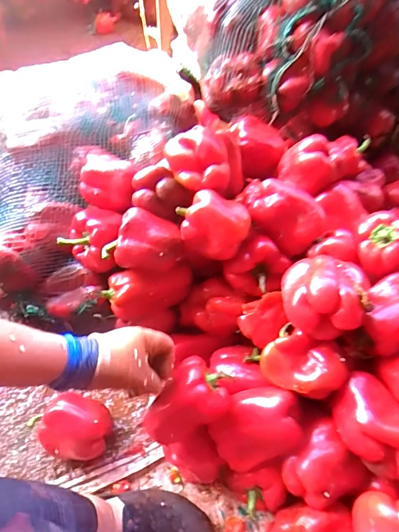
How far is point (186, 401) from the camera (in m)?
0.504
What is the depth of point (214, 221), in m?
0.535
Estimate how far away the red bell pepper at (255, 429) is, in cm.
56.1
